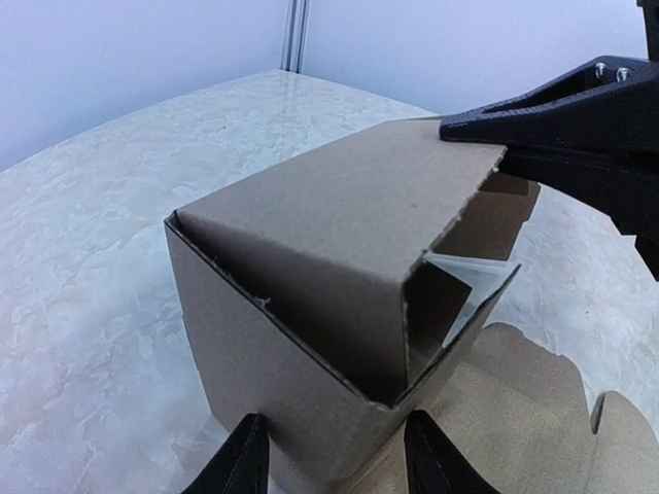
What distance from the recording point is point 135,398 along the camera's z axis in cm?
13.8

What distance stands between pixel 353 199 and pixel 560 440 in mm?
172

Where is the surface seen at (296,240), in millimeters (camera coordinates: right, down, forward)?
(-6, -1, 63)

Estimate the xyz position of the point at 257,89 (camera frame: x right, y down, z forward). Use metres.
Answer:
(-0.106, -0.232, 0.491)

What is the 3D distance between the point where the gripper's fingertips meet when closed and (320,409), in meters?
0.033

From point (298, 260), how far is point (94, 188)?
275mm

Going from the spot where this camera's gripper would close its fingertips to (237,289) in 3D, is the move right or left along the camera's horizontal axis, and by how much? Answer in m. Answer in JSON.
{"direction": "left", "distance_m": 0.020}

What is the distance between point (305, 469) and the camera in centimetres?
9.1

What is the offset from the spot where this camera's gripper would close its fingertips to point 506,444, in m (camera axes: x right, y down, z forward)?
(0.083, 0.043, 0.049)

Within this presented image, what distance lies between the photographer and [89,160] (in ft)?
0.950

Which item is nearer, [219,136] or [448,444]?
[448,444]

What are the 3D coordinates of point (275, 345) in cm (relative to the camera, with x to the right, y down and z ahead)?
(-1.1, 1.9, 6.8)

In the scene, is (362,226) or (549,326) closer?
(362,226)

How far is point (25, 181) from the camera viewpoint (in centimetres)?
25.1

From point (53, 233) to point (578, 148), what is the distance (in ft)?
0.971

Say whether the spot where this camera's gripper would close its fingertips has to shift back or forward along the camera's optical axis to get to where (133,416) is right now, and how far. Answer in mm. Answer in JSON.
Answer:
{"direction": "forward", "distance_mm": 37}

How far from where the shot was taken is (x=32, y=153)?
30.0 centimetres

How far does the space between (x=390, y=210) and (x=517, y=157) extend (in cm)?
5.2

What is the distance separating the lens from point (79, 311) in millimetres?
167

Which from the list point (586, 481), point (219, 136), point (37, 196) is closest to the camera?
point (586, 481)

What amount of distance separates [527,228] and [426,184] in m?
0.269

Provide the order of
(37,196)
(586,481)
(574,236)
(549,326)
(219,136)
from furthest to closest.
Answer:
(219,136) → (574,236) → (37,196) → (549,326) → (586,481)

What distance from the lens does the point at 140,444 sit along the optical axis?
123 mm

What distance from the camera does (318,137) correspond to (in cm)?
37.6

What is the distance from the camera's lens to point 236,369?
88 mm

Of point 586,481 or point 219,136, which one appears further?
point 219,136

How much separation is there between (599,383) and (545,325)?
55mm
